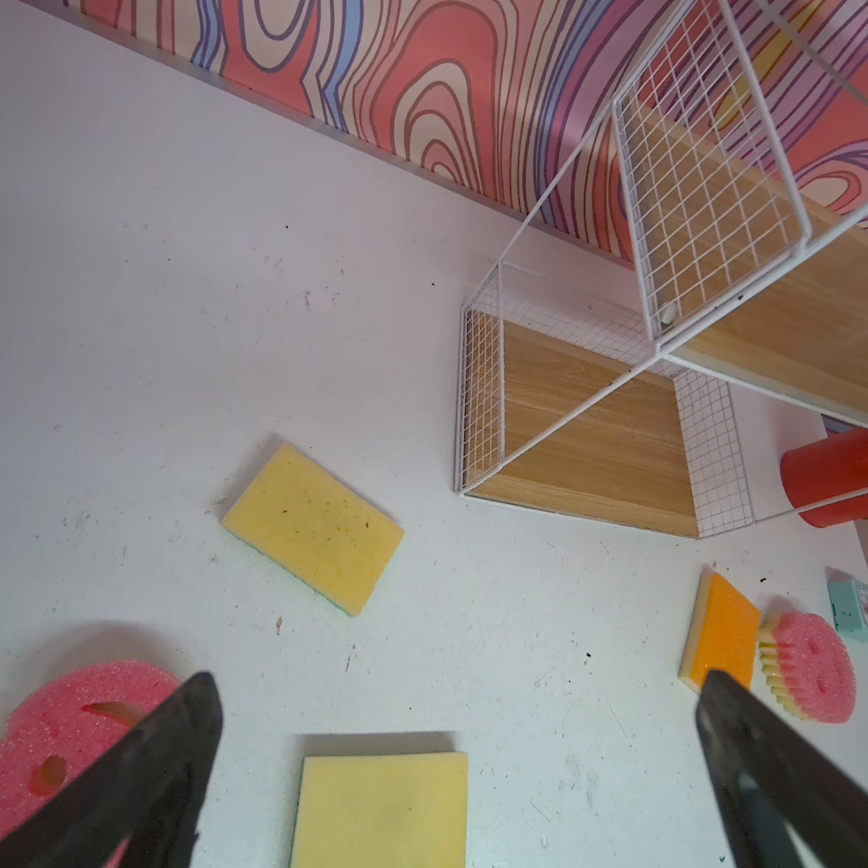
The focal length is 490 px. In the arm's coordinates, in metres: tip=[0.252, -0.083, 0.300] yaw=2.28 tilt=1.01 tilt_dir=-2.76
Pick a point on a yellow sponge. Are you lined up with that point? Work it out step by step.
Yellow sponge: at (383, 809)
Where the gripper would land if lowered vertically: (261, 690)
Error right in the picture ≈ 0.082 m
Error up in the picture ≈ -0.065 m
Picture right, in the arm's axes = (cos(yaw), sin(yaw)) = (cos(2.28), sin(2.28)) = (-0.651, 0.759)
Picture up, in the arm's axes = (-sin(yaw), cos(yaw)) = (-0.759, -0.651)
Move = error right * picture right + error up * picture up = 0.082 * (-0.651, 0.759) + (-0.065) * (-0.759, -0.651) = (-0.004, 0.105) m
Target = tip + move = (0.252, -0.083) + (-0.004, 0.105) = (0.248, 0.022) m
Distance to move = sqrt((-0.004)^2 + 0.105^2) = 0.105 m
Lined up (within 0.02 m)? 0.105 >= 0.02, so no
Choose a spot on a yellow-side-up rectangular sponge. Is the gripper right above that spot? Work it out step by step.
Yellow-side-up rectangular sponge: at (301, 516)
Where the gripper would land if lowered vertically: (261, 690)
Error right in the picture ≈ 0.008 m
Error up in the picture ≈ 0.106 m
Picture right, in the arm's axes = (cos(yaw), sin(yaw)) = (cos(2.28), sin(2.28)) = (-0.651, 0.759)
Picture up, in the arm's axes = (-sin(yaw), cos(yaw)) = (-0.759, -0.651)
Move = error right * picture right + error up * picture up = 0.008 * (-0.651, 0.759) + 0.106 * (-0.759, -0.651) = (-0.086, -0.063) m
Target = tip + move = (0.252, -0.083) + (-0.086, -0.063) = (0.166, -0.146) m
Distance to move = sqrt((-0.086)^2 + (-0.063)^2) = 0.107 m
Lined up (within 0.02 m)? 0.107 >= 0.02, so no
